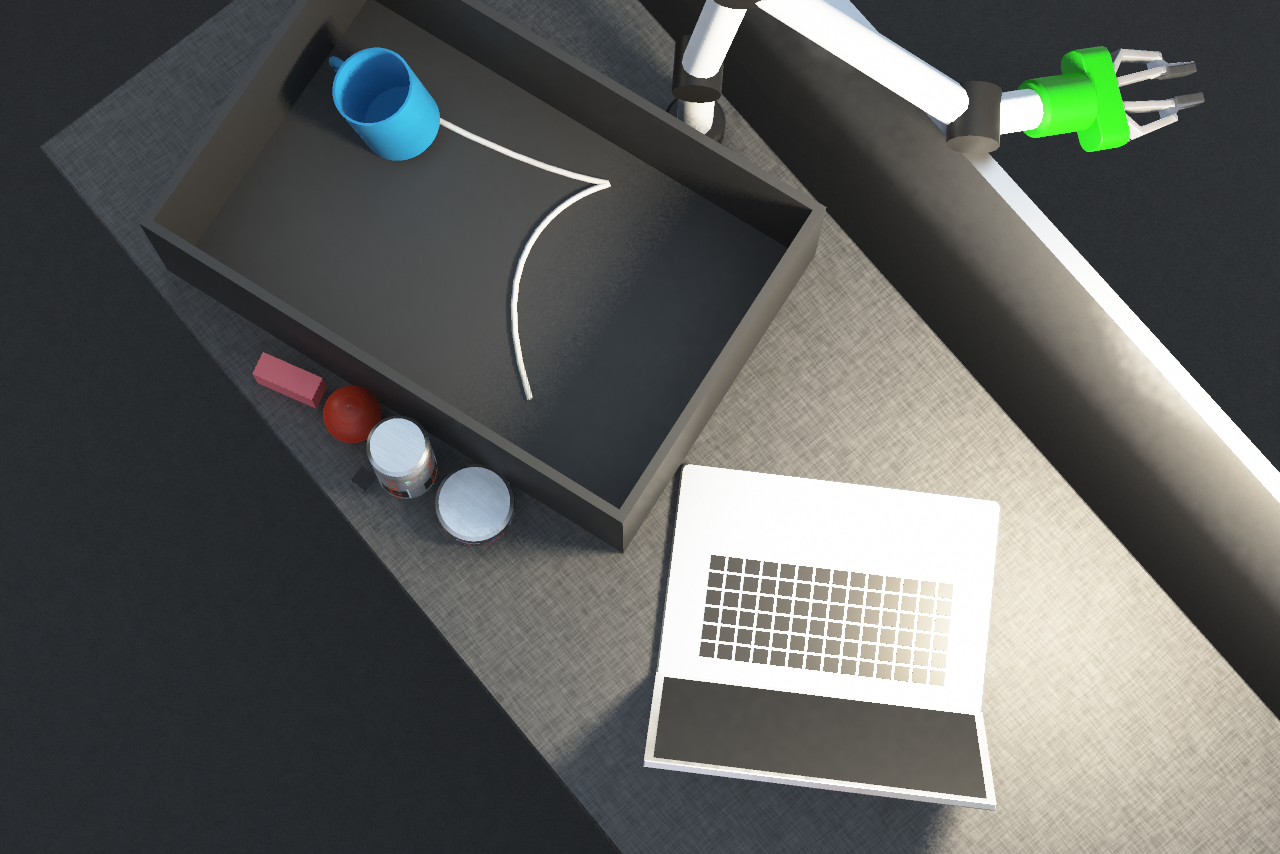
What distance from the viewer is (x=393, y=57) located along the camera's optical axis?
2788 mm

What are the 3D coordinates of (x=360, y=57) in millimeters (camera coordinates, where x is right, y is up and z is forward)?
(-305, 403, 2791)

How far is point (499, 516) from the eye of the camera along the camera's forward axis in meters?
2.75

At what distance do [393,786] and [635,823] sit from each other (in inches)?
34.62

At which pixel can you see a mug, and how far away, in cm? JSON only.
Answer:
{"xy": [385, 103], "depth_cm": 288.0}

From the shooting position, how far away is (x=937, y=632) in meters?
2.74

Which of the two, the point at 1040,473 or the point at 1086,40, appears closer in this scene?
the point at 1040,473

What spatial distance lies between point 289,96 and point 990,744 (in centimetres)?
105.1

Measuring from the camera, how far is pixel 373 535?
2.78 m

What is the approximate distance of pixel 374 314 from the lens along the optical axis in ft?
9.29

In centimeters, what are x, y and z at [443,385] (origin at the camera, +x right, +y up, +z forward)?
(-21.6, 4.6, 281.4)

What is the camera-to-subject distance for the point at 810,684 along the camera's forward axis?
2730 millimetres

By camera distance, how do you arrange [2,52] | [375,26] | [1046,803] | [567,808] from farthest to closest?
[2,52]
[567,808]
[375,26]
[1046,803]

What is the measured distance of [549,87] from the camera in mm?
2832

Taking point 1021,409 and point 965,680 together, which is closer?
point 965,680

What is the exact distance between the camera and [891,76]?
2467 millimetres

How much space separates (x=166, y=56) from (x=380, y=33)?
9.61 inches

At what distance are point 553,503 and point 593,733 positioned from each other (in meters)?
0.25
